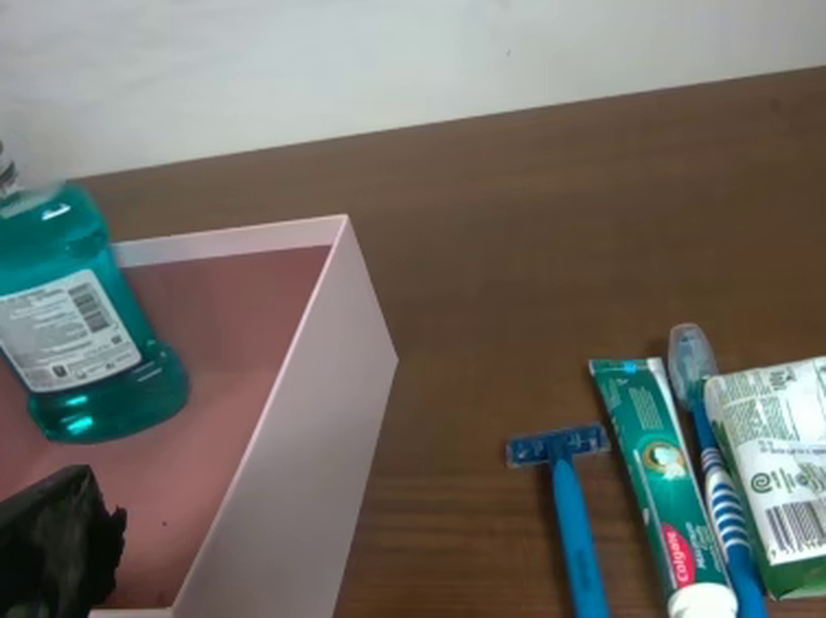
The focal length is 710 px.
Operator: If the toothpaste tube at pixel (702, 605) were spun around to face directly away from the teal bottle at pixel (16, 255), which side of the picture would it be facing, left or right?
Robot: Right
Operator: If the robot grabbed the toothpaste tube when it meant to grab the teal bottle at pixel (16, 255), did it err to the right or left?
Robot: Right
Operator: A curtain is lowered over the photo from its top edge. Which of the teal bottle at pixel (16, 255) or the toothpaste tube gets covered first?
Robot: The teal bottle
